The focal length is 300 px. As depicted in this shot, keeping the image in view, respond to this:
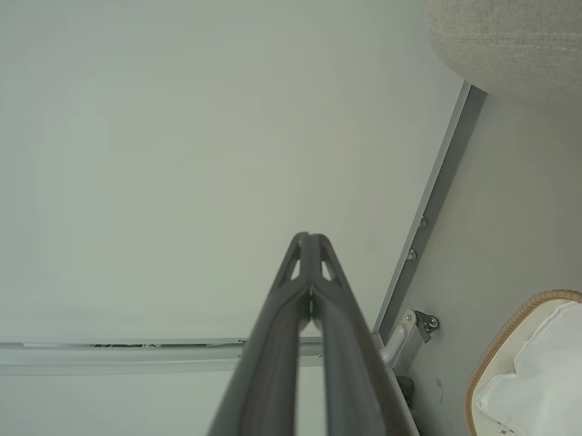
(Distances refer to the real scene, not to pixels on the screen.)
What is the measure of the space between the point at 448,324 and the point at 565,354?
0.344 meters

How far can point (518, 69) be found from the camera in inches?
8.07

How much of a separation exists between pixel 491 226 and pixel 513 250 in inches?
2.66

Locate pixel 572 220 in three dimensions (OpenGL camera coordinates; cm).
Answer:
(43.2, -0.3, -42.7)

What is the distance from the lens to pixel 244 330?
2.844ft

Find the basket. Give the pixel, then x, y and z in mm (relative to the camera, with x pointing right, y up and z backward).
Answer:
(519, 315), at (287, -123, -356)

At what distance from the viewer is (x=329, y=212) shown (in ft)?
2.302

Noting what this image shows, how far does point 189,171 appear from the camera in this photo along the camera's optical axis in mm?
615

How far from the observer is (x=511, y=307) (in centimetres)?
52.7

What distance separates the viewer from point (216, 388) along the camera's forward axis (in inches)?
28.50

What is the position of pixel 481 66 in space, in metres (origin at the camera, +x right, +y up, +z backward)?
(0.164, 0.131, -0.245)

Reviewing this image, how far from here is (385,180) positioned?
0.670 meters

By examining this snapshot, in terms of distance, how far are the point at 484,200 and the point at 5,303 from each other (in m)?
1.135

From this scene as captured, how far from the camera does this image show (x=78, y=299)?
739mm

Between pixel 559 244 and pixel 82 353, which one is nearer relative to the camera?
pixel 559 244

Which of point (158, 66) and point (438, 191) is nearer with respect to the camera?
point (158, 66)

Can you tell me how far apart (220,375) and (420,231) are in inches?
25.92

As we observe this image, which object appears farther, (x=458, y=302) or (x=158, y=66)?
(x=458, y=302)
